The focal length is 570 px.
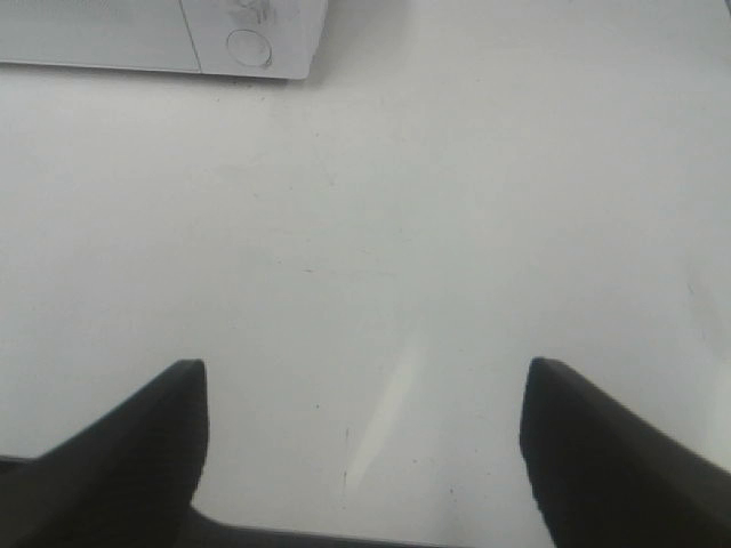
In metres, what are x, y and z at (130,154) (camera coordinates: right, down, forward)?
(-0.192, -0.080, 0.470)

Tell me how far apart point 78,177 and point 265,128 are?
0.153 metres

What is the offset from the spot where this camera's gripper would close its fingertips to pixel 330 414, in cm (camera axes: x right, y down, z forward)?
(-2.2, 6.9, 23.1)

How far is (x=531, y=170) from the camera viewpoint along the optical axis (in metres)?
0.452

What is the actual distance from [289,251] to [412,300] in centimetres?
9.7

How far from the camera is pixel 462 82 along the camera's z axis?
50.8cm

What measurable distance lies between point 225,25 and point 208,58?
0.040m

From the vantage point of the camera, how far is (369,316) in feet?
1.267

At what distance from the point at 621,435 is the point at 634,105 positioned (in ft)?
1.543

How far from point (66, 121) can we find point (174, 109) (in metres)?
0.090

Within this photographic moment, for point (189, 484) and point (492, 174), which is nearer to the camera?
point (189, 484)

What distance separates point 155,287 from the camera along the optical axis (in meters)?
0.402

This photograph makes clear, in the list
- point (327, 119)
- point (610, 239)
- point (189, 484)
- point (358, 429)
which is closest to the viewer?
point (189, 484)

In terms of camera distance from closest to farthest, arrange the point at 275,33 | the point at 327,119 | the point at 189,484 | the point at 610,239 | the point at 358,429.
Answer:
the point at 189,484
the point at 358,429
the point at 610,239
the point at 275,33
the point at 327,119

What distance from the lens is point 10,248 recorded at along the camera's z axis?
0.423 meters

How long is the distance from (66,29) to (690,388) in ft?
1.733

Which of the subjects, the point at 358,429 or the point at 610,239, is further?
the point at 610,239

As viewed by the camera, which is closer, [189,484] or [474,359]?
[189,484]

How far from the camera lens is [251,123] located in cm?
48.5

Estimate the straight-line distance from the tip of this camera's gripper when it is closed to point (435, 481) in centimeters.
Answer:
23.5

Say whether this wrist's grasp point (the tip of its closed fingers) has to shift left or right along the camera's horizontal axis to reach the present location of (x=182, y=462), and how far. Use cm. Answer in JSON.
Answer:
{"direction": "left", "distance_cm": 3.3}

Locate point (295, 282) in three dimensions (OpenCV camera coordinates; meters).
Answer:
(-0.050, 0.022, 0.402)

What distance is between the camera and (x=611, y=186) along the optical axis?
443 millimetres

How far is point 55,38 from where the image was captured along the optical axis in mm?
475

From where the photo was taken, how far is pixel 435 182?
0.448m

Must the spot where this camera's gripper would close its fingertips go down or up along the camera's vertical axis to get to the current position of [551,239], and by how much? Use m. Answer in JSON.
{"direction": "up", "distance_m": 0.041}

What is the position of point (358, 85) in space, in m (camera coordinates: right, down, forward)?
(-0.007, -0.149, 0.508)
